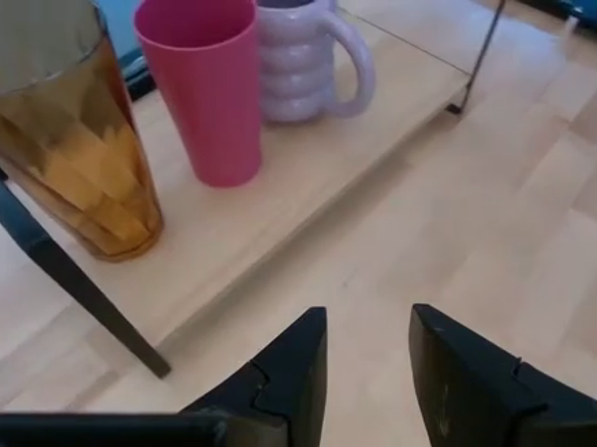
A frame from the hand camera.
Operator: Are my fingertips within 200 mm of the light purple mug at column 301, row 25? Reply YES or NO.
Robot: NO
Operator: The red cup at column 197, row 33 — how much sideways and how much up or down to line up? Roughly is fine. Tell me briefly.
Robot: Go 93 mm left and 92 mm up.
Operator: How far ahead of your fingertips is the red cup at column 197, row 33, counting only the way the gripper faces? Roughly is fine. Tell me briefly.
Robot: The red cup at column 197, row 33 is 233 mm ahead.
Operator: Quick one: is the amber tumbler at column 11, row 66 leftward of the tool tip? Reply YES or NO.
Robot: YES
Operator: What is the depth gap between the gripper fingertips and the amber tumbler at column 11, row 66, along the approach direction only? Roughly is fine. Tell me briefly.
Robot: I'd say 157 mm.
Operator: Up or down, going by the wrist camera, to point the end effector at the amber tumbler at column 11, row 66? Tell me briefly.
Robot: Up, in the image.
